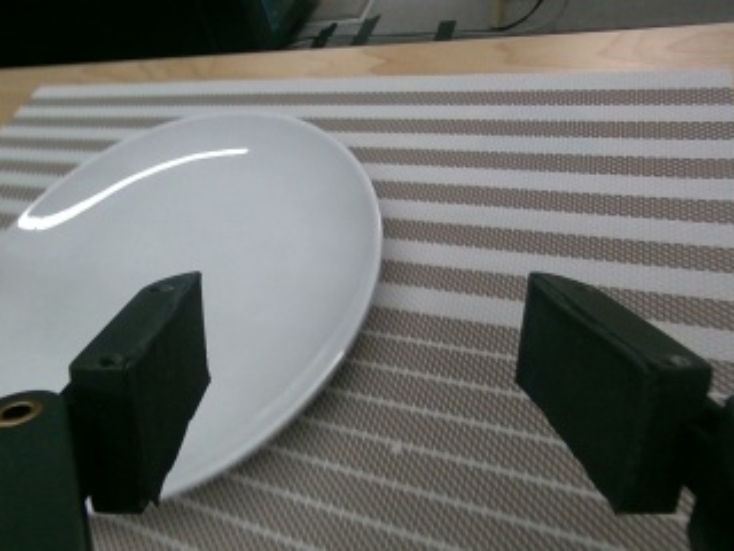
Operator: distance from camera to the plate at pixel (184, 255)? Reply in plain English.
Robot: I'd say 23.2 centimetres.
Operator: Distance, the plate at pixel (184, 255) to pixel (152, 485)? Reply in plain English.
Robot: I get 17.5 centimetres.
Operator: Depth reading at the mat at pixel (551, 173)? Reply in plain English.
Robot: About 22.3 centimetres.
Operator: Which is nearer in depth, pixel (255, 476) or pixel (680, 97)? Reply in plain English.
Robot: The nearer one is pixel (255, 476).
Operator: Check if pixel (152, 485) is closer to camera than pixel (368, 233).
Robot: yes
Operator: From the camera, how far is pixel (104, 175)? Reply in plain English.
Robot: The camera is 26.3 centimetres from pixel (104, 175).
